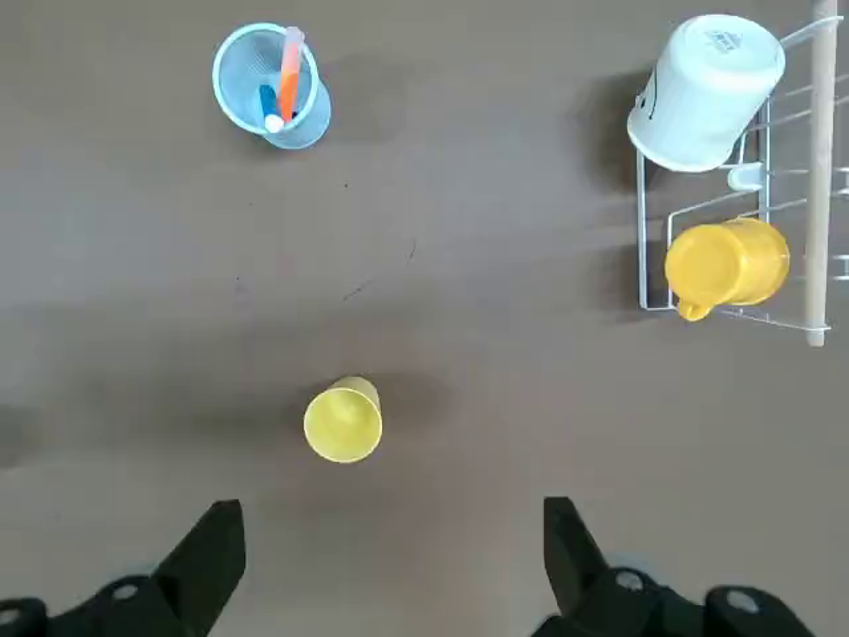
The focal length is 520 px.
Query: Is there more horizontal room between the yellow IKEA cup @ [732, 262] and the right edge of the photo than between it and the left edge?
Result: no
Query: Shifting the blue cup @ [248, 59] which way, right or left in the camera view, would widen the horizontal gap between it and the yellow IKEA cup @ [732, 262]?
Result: left
